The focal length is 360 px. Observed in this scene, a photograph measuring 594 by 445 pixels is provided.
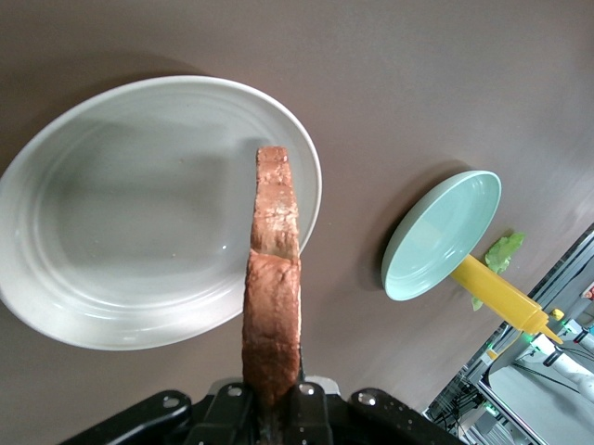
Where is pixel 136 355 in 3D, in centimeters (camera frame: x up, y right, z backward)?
(-11.0, -13.8, -30.3)

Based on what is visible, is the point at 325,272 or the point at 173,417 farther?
the point at 325,272

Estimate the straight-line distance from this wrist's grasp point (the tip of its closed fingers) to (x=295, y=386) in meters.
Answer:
0.046

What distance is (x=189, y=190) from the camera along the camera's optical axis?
0.232 metres

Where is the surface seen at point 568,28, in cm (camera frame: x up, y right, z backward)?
(20.9, 28.3, -37.7)

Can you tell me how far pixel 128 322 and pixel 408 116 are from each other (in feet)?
0.926

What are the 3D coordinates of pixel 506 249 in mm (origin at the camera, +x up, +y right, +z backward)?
(-44, 384, -665)

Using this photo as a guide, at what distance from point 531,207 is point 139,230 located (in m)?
0.685

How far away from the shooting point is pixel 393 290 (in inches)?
18.37

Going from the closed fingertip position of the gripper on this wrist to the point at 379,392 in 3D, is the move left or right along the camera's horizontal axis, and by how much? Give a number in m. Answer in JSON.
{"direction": "right", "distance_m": 0.035}

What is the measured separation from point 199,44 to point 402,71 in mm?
164

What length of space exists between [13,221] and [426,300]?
1.969ft

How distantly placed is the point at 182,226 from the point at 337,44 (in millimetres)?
160

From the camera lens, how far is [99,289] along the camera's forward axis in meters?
0.237

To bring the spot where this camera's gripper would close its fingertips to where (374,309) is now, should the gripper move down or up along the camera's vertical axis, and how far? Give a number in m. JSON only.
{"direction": "down", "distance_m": 0.058}

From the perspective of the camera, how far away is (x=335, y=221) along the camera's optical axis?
0.347 m

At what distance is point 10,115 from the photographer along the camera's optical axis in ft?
0.539

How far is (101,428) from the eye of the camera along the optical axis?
9.7cm

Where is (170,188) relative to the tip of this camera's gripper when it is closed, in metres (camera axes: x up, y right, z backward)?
(0.086, -0.070, -0.059)

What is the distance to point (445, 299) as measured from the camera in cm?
69.4

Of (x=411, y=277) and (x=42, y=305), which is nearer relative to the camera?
(x=42, y=305)

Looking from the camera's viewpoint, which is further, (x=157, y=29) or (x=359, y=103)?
(x=359, y=103)

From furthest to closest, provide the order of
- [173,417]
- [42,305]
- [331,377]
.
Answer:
[331,377]
[42,305]
[173,417]

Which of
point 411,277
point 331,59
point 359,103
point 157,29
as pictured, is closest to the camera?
point 157,29

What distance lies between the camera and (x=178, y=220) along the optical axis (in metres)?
0.241

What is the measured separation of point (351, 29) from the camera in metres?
0.235

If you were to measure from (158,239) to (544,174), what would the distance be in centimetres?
62.2
